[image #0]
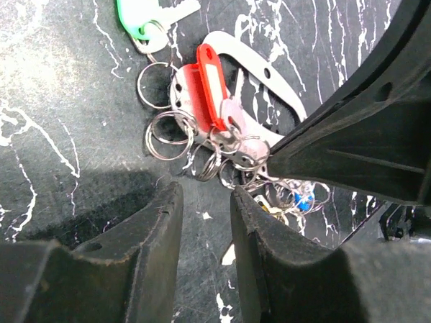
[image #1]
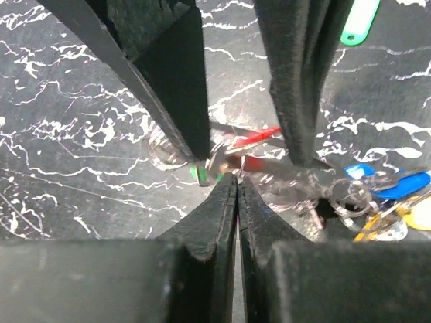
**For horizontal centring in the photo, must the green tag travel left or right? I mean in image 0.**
right

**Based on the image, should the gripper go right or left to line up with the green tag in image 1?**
right

